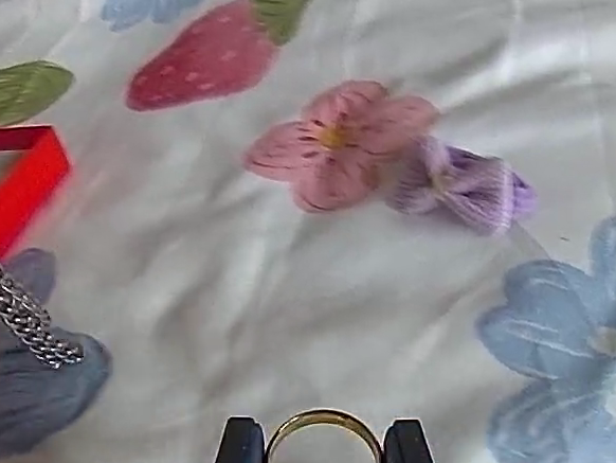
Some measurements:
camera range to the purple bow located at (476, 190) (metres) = 0.21
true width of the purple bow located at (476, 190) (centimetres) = 2
